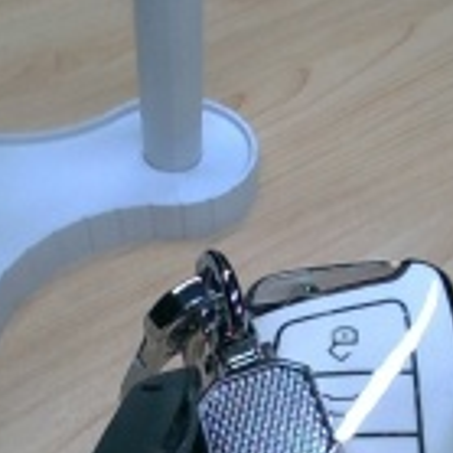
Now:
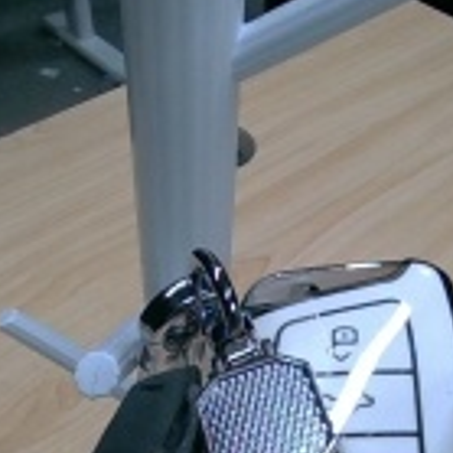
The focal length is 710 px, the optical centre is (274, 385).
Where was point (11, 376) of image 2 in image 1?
[11, 41]
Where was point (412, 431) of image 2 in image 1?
moved
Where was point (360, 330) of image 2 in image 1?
moved
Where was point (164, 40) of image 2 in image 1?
out of view
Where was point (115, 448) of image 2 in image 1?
on the gripper
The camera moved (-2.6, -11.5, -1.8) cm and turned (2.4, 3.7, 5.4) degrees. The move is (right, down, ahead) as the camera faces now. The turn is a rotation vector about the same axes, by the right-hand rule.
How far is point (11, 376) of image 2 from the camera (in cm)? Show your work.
Match in image 1: (11, 41)
Lens distortion: small
Without the rotation = (11, 41) rotated by (-2.4, -3.7, -5.4) degrees = (-67, 96)
Disparity in y = 96 - 376 = -280 px
Pixels from centre = 96 - 385 = -289 px
Depth = (focal length * move down - pixels from centre * move ahead) / disparity = (710 * (-11.5) - (-289) * (-1.8)) / (-280) = (-8165 - 520.2) / (-280) = -8685.2 / (-280) = 31.0 cm
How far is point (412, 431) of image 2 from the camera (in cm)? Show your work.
Match in image 1: it moved, so can't triangulate
Depth ≈ 10.0 cm
